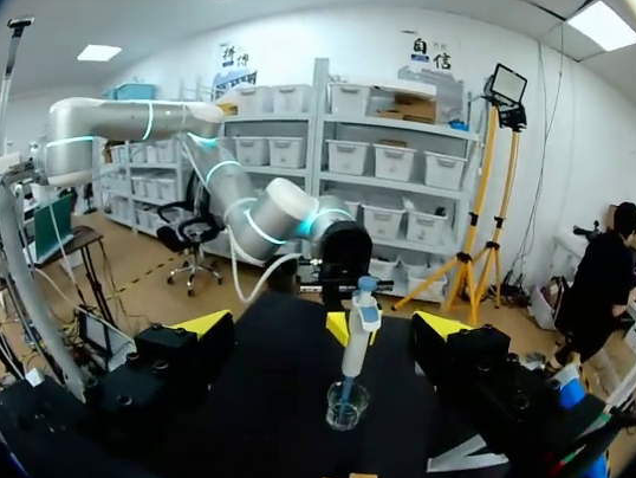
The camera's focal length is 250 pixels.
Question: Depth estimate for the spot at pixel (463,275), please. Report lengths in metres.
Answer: The spot at pixel (463,275) sits about 1.830 metres away.

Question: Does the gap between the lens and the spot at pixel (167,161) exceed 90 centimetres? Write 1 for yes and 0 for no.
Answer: 1

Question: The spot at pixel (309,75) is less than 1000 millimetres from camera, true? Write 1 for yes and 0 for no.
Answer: 0

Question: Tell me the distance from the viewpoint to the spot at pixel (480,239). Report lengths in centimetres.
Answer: It's about 192.1 centimetres away.

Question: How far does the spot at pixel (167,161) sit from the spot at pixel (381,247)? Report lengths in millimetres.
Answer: About 2294 millimetres.

